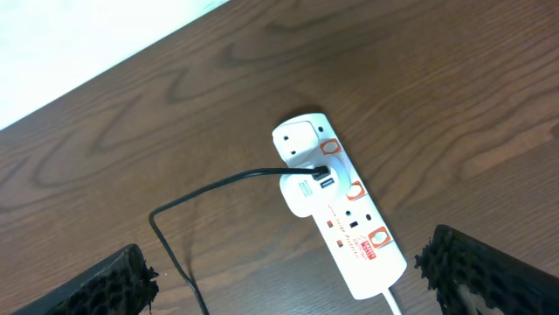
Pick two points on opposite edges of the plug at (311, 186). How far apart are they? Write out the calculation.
Real size ~ 6.8 cm
Opposite edges: (285, 200), (346, 170)
Apparent size = sqrt((346 - 285)**2 + (200 - 170)**2) = 68 px
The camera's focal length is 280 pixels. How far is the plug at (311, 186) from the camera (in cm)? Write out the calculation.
Distance = focal length * real size / apparent size = 280 * 6.8 / 68 = 28.0 cm
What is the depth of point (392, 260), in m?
0.29
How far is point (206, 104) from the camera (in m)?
0.39
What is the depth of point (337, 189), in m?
0.28
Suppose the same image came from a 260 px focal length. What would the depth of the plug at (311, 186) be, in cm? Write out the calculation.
Distance = focal length * real size / apparent size = 260 * 6.8 / 68 = 26.0 cm
